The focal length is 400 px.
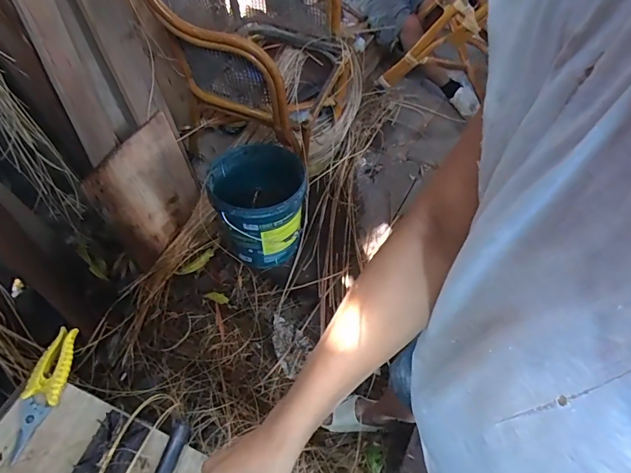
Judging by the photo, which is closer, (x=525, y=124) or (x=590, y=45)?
(x=590, y=45)

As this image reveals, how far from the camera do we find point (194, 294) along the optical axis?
1.416 metres

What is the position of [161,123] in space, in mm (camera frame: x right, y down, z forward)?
(-514, -377, 1292)

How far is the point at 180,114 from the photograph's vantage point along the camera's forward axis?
55.95 inches

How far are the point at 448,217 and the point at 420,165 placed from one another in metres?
1.360

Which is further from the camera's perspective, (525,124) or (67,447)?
(67,447)

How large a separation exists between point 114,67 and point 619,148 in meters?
1.294

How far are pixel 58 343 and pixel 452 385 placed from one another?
501 mm

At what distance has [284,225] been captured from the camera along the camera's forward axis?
3.948 feet

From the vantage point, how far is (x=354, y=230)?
144.4 cm

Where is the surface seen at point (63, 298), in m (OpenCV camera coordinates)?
(-0.814, 0.200, 1.222)

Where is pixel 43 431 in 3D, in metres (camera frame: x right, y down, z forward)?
(-0.342, 0.245, 0.475)

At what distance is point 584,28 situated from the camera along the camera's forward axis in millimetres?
213

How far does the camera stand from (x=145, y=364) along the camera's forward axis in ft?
4.079

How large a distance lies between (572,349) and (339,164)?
1.384 meters

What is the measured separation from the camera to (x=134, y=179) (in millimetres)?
1288

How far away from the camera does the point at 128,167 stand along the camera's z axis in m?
1.258

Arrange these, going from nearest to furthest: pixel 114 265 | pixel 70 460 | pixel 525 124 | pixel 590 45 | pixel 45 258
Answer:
pixel 590 45 < pixel 525 124 < pixel 70 460 < pixel 45 258 < pixel 114 265

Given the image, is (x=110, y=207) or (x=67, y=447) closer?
(x=67, y=447)

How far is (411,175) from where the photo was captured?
1.617 metres

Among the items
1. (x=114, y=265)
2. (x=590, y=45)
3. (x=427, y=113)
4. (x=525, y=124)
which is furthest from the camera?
(x=427, y=113)

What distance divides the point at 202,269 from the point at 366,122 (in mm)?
918

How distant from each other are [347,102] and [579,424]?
5.175 ft
